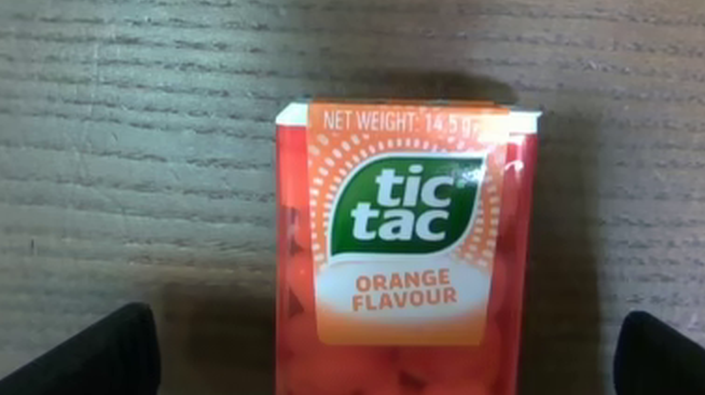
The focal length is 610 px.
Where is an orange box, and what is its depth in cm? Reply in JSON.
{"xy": [401, 172], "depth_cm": 8.5}
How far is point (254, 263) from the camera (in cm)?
10.0
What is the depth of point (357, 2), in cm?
9.8
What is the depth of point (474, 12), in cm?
9.9
